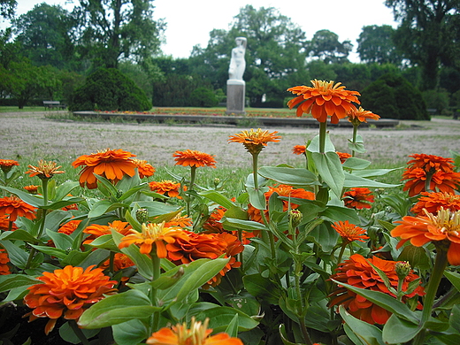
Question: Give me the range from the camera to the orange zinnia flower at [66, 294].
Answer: About 18.2 in.

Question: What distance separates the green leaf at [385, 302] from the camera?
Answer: About 18.1 in.

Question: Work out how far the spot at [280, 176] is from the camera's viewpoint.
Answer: About 19.0 in.

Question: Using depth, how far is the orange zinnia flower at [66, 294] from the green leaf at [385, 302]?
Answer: About 11.1 in.

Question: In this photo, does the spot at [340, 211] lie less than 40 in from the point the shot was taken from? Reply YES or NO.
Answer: YES.

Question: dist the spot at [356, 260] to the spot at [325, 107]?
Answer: About 5.6 in.

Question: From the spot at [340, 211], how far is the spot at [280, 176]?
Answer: About 2.5 in.

